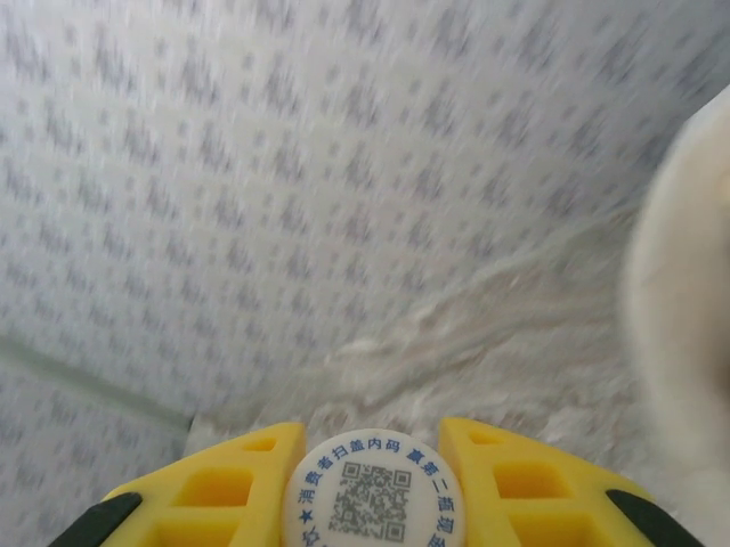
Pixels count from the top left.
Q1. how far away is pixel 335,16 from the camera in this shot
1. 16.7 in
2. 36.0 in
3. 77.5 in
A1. 1

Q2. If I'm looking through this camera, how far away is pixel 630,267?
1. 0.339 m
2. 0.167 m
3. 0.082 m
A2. 2

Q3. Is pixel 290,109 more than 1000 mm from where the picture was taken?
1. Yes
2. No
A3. 2

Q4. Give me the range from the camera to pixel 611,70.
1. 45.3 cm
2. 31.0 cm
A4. 1

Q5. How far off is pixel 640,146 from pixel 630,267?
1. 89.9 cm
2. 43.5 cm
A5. 2

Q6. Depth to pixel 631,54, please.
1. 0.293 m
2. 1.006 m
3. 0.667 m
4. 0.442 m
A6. 4

